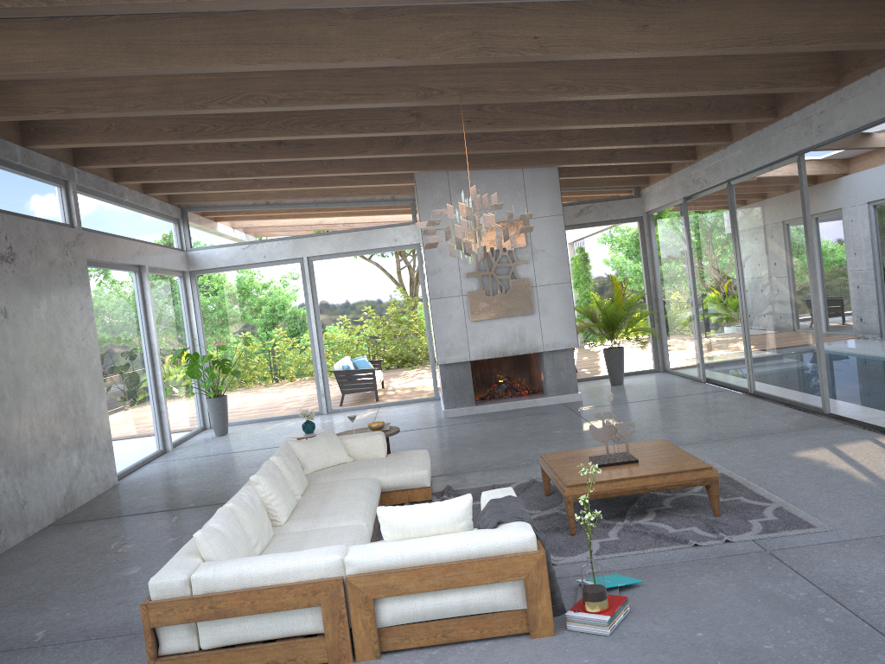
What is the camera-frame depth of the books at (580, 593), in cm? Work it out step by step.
Edges: (575, 596), (617, 588)
Real span parallel to the image plane ≈ 23.4 cm
Span in the image = √((617 − 575)² + (596 − 588)²) = 43 px
Focal length ≈ 770 px
Distance = focal length × real span ÷ span in the image = 770 × 23.4 ÷ 43 = 419.0 cm
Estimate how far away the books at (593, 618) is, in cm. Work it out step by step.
Edges: (567, 611), (621, 610)
Real span parallel to the image plane ≈ 27.1 cm
Span in the image = √((621 − 567)² + (611 − 610)²) = 54 px
Distance = focal length × real span ÷ span in the image = 770 × 27.1 ÷ 54 = 386.4 cm
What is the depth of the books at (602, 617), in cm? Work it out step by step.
Edges: (566, 617), (628, 605)
Real span parallel to the image plane ≈ 31.5 cm
Span in the image = √((628 − 566)² + (617 − 605)²) = 63 px
Distance = focal length × real span ÷ span in the image = 770 × 31.5 ÷ 63 = 385.0 cm
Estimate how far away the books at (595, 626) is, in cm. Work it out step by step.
Edges: (566, 626), (629, 611)
Real span parallel to the image plane ≈ 32.4 cm
Span in the image = √((629 − 566)² + (626 − 611)²) = 65 px
Distance = focal length × real span ÷ span in the image = 770 × 32.4 ÷ 65 = 383.8 cm
